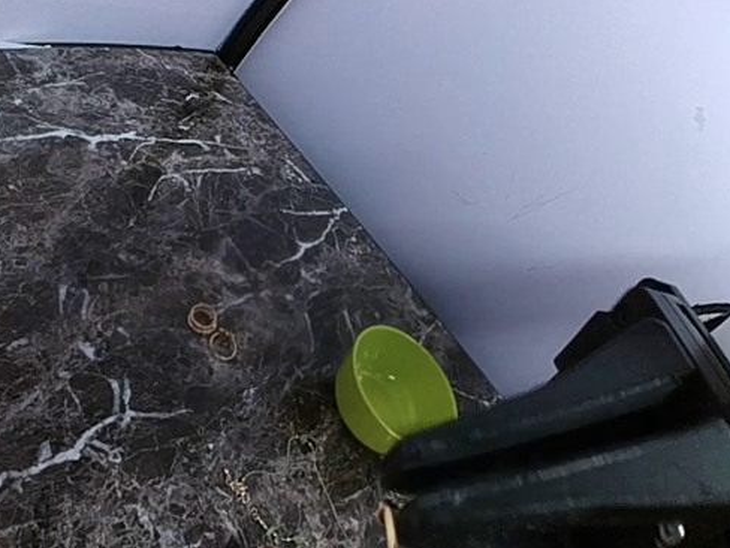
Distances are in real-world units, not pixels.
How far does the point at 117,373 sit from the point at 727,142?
0.631 meters

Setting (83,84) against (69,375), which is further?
(83,84)

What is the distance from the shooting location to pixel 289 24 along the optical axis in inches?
26.90

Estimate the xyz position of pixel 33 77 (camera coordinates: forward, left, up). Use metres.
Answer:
(0.388, 0.308, 0.187)

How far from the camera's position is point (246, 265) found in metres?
0.441

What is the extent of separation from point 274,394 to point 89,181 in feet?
0.743

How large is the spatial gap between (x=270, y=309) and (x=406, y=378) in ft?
0.436

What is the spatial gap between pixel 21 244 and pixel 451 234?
0.496 m

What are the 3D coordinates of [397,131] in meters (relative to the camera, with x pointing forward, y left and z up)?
(0.651, -0.041, 0.186)

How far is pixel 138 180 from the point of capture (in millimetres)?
410

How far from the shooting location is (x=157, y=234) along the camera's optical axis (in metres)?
0.391

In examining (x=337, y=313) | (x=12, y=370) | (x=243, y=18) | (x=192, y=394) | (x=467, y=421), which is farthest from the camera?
(x=243, y=18)

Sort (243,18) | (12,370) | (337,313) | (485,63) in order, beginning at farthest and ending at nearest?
(243,18) > (485,63) > (337,313) > (12,370)

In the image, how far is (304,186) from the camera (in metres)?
0.591

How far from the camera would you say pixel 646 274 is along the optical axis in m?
0.551

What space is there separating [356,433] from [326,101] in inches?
18.77

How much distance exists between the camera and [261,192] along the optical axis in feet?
1.721

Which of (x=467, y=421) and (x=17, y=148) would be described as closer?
(x=467, y=421)

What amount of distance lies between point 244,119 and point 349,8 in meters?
0.216

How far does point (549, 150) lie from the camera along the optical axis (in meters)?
0.572

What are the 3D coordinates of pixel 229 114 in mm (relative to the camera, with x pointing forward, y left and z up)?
(577, 160, 189)

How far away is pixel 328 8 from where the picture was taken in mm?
650

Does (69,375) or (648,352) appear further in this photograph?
(69,375)
